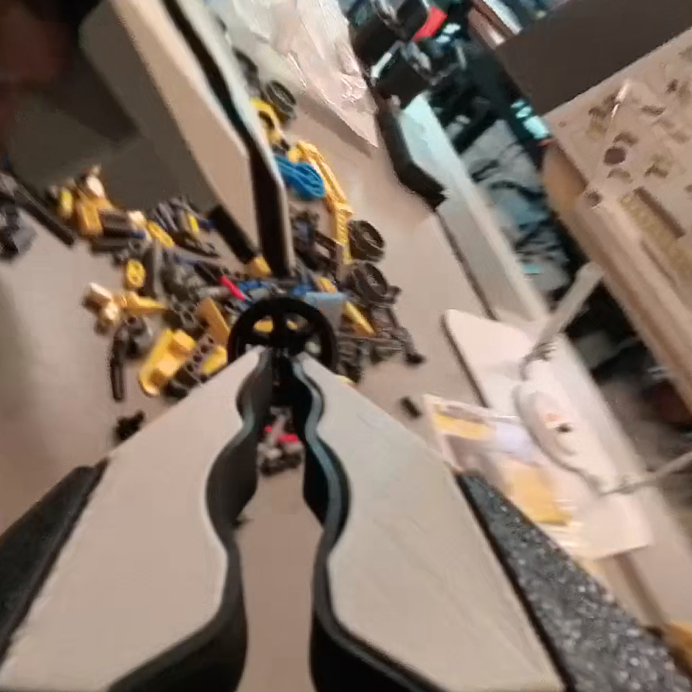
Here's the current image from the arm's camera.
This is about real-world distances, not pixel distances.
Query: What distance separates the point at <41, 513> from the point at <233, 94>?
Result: 0.147 meters
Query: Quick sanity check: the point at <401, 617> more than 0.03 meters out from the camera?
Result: Yes
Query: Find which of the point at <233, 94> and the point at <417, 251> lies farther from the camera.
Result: The point at <417, 251>
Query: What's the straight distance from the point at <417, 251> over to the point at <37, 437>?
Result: 0.419 meters
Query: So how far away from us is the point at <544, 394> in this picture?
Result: 0.528 meters
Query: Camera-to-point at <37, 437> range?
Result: 0.197 meters
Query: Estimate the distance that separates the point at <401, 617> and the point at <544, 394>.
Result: 0.487 meters
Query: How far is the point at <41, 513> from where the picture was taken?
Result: 0.081 meters
